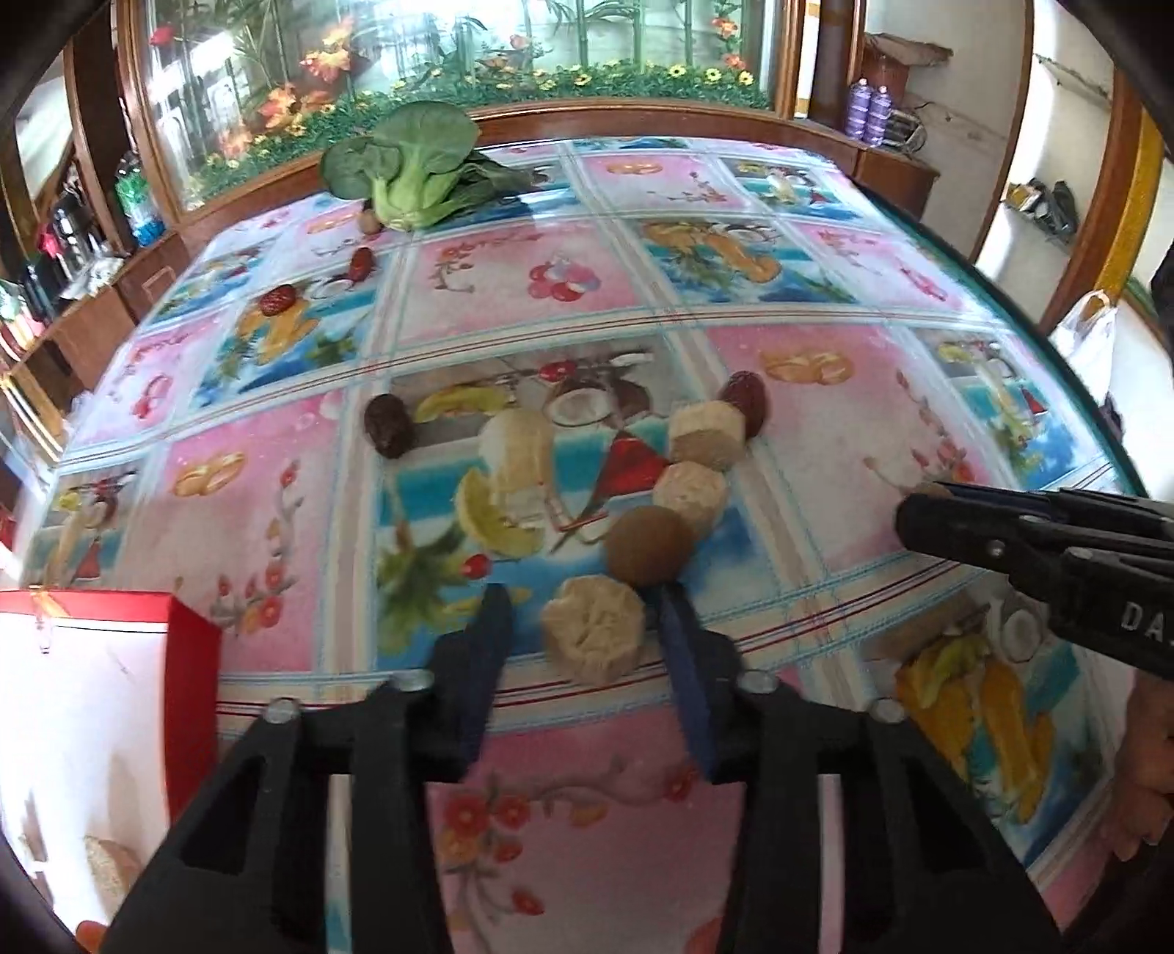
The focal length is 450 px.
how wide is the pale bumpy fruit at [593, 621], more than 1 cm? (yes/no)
Yes.

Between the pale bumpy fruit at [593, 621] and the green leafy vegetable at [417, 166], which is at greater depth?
green leafy vegetable

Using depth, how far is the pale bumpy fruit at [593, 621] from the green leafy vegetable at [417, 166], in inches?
12.6

